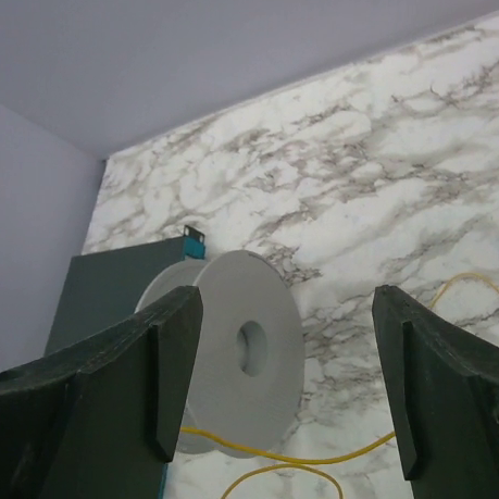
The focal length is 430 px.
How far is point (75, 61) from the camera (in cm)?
69.7
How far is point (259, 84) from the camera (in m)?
0.719
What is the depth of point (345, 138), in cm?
60.2
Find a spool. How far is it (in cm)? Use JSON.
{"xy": [247, 384], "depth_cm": 41.0}
